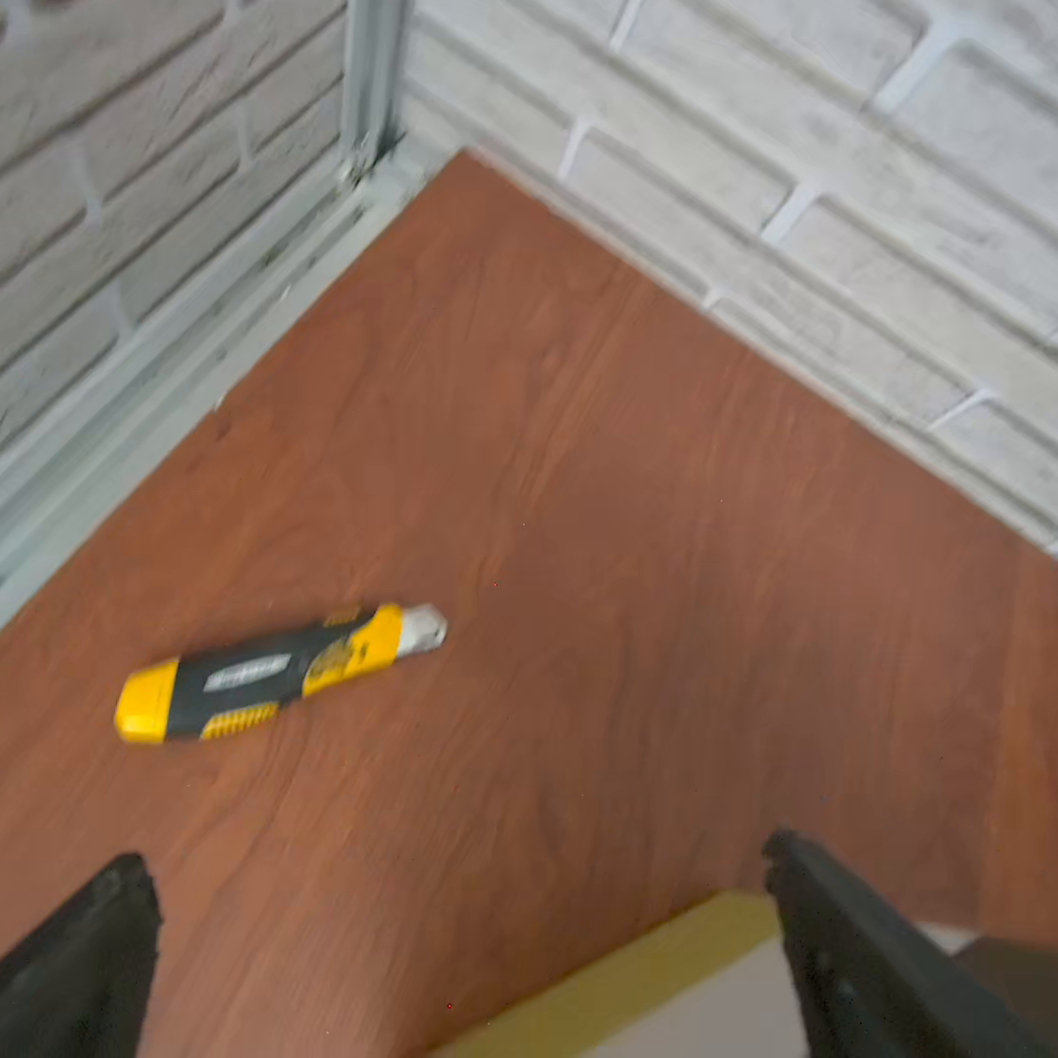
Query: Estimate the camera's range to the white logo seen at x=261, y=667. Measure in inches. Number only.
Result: 12.2
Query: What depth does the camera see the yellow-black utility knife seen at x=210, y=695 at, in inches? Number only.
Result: 11.8
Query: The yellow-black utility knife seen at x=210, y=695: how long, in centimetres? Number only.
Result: 16.1
